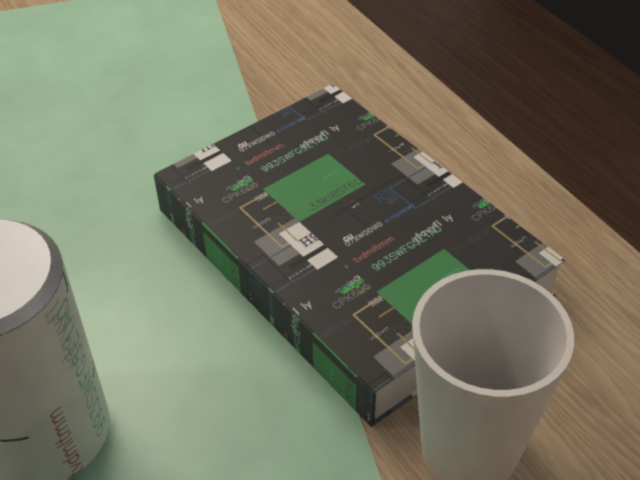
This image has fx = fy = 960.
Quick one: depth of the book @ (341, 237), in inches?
20.7 in
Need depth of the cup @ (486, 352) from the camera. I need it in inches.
17.8 in
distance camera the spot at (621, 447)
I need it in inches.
18.5 in
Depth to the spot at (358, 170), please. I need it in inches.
22.1 in
